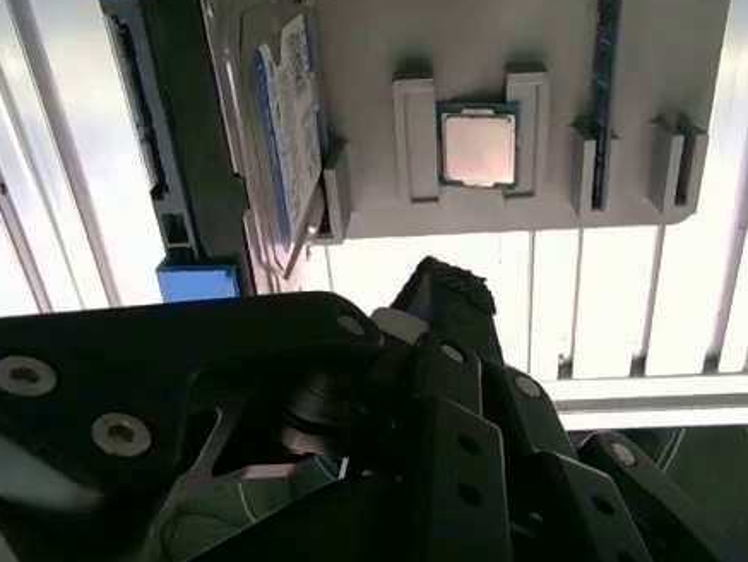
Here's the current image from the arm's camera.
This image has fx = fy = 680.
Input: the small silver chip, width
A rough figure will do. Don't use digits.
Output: Thirty-one millimetres.
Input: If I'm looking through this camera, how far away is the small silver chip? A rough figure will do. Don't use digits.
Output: Two hundred ninety-two millimetres.
